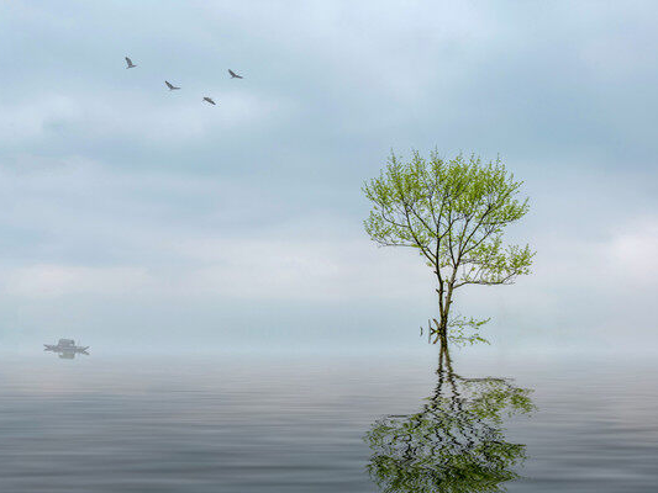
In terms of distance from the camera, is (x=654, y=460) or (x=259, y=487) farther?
(x=654, y=460)

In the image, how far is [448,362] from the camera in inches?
2331

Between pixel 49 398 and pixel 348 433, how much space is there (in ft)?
57.4

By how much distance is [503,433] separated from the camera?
16643mm

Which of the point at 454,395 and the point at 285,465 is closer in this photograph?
the point at 285,465

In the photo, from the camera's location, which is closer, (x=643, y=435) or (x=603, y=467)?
(x=603, y=467)

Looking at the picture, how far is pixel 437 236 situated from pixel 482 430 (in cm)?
4378

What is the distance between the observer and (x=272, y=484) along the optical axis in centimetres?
1109

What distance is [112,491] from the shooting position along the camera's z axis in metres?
10.6

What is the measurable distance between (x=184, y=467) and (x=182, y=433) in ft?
17.0

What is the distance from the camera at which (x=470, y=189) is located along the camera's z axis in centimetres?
5989

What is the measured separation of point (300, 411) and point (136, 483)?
12412 mm

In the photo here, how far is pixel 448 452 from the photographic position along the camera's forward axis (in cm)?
1357

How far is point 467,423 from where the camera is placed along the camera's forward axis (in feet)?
59.9

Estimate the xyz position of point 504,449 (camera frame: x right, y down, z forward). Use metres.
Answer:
(3.40, 3.93, 14.24)

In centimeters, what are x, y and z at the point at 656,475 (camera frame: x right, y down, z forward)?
(537, 376, 1200)

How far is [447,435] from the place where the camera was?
16.0 metres

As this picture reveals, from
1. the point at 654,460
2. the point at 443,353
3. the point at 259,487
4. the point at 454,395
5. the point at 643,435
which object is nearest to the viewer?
the point at 259,487

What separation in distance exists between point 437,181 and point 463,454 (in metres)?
49.0

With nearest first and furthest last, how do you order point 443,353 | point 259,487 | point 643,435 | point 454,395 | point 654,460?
point 259,487 < point 654,460 < point 643,435 < point 454,395 < point 443,353

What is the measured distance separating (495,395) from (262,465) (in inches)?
664

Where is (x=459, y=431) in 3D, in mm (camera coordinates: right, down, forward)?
(2948, 4183, 16573)

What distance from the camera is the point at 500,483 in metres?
10.9
